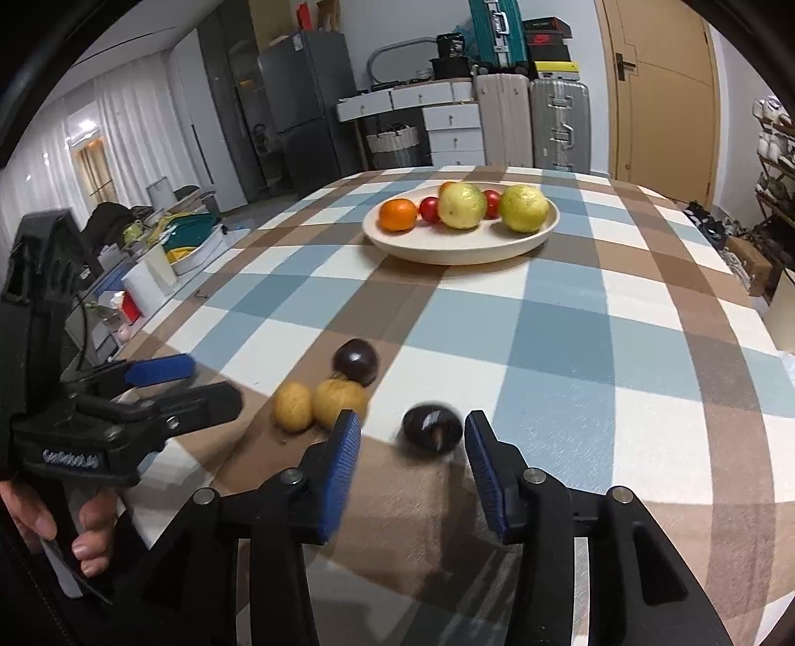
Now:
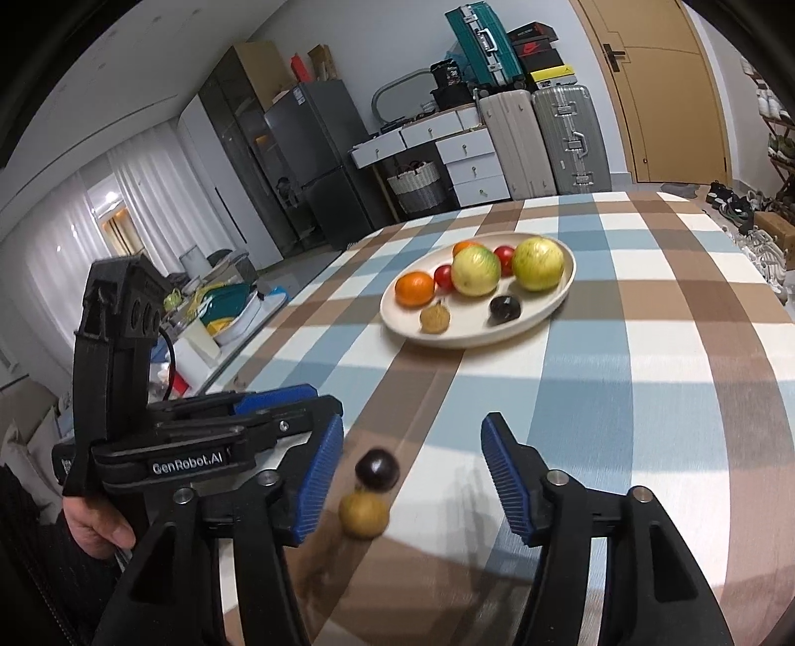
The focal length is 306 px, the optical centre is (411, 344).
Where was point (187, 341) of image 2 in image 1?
[146, 264]
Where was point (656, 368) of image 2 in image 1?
[631, 308]
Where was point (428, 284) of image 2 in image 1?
[412, 211]
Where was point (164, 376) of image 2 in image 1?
[116, 303]
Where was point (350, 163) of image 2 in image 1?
[332, 115]
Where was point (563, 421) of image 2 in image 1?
[546, 335]
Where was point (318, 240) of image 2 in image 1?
[285, 188]
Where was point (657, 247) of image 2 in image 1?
[633, 224]
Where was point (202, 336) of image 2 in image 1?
[162, 262]
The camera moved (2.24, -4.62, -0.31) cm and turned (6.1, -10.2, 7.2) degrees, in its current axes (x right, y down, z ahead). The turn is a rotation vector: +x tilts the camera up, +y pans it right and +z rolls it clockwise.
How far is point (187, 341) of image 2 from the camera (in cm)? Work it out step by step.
Match in image 1: (146, 264)
Lens distortion: too large to triangulate
Estimated depth ~ 63.5 cm
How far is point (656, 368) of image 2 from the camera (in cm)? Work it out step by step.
Match in image 1: (631, 308)
Lens distortion: too large to triangulate
Estimated depth ~ 15.7 cm
